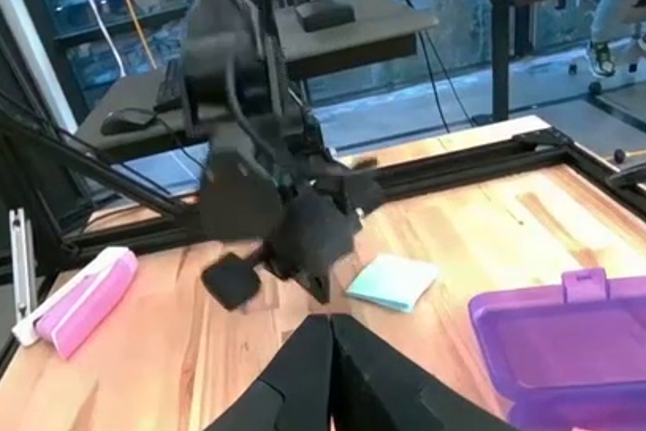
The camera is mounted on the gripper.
### For my lab report, what is the width of the notepad? Round it. Reply in plain English.
Probably around 3 inches.

### The notepad is how far from the camera? Round it. Reply in plain English.
I'd say 22 inches.

